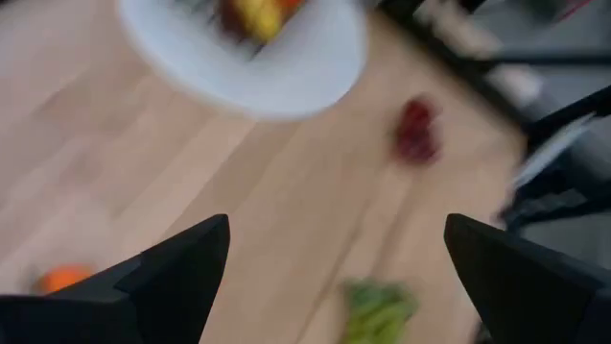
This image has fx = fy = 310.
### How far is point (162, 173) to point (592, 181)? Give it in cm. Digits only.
79.6

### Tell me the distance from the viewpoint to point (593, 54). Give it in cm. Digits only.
46.5

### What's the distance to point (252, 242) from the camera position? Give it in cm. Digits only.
36.2

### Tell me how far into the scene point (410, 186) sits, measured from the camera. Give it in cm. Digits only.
47.3

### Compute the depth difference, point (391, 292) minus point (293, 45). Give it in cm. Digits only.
-10.7

